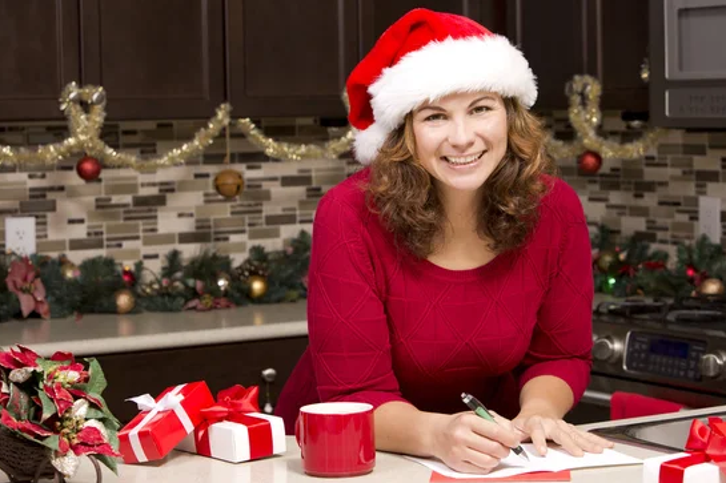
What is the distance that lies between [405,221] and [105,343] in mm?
1743

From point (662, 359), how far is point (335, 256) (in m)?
1.97

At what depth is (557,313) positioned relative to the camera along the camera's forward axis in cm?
355

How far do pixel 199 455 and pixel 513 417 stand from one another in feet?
3.16

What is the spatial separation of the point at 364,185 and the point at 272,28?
7.07 feet

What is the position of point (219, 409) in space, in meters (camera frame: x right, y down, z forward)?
(-0.22, 0.25, 2.95)

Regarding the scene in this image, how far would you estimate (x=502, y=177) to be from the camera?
3461 millimetres

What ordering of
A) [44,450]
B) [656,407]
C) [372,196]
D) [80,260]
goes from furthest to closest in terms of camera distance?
[80,260] > [656,407] > [372,196] > [44,450]

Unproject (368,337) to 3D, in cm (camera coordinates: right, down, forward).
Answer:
(1, 16, 321)

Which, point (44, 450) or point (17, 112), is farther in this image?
point (17, 112)

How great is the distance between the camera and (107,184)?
19.4 ft

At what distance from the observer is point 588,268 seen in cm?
361

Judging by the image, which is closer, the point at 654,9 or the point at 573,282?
the point at 573,282

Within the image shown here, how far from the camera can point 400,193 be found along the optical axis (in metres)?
3.39

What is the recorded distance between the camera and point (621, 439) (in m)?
3.00

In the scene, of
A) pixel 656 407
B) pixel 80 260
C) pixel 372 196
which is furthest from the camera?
pixel 80 260

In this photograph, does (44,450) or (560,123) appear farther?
(560,123)

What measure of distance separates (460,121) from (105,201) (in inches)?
109

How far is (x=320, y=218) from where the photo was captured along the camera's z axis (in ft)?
11.1

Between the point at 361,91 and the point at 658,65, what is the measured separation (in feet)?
6.80

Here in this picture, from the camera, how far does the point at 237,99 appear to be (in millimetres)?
5486

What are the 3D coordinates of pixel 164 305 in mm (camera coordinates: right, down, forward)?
(-571, 184, 5607)

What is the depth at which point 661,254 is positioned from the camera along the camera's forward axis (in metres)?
6.12
